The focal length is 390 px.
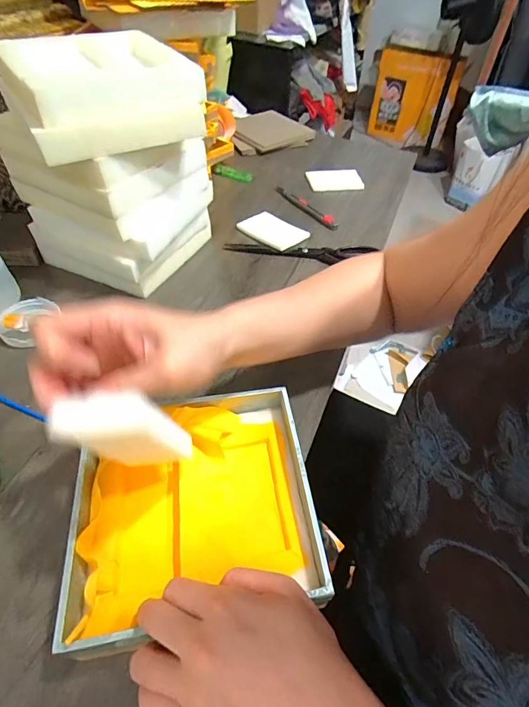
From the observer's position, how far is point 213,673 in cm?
19.6

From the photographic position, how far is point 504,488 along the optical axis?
0.619ft

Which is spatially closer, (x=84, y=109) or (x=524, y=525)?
(x=524, y=525)

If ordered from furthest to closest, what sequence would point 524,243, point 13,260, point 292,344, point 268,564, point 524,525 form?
point 13,260 → point 292,344 → point 268,564 → point 524,243 → point 524,525

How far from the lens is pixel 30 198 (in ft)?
1.716

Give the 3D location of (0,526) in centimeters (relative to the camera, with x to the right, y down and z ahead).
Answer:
(-22.5, 15.1, 34.2)

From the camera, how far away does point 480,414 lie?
21.6 centimetres

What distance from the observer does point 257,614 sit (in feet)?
0.703

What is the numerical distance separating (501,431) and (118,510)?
29.3 centimetres

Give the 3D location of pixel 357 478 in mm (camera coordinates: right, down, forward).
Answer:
(121, 163, 490)

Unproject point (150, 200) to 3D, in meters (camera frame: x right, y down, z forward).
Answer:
(-0.135, -0.180, 0.496)

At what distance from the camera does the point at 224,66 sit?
3.968 feet

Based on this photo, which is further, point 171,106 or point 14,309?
point 14,309

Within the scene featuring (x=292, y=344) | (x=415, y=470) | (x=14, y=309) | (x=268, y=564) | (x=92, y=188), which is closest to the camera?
(x=415, y=470)

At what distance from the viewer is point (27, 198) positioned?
0.525m

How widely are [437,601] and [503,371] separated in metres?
0.138

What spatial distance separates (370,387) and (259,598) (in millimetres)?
1187

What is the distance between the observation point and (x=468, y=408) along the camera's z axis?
0.730 feet

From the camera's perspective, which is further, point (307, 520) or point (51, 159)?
point (51, 159)

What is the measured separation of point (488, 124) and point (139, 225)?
1060 mm

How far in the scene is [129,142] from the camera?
1.431 feet

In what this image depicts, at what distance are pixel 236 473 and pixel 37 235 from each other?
0.444 metres

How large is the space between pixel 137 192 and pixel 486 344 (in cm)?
41.3
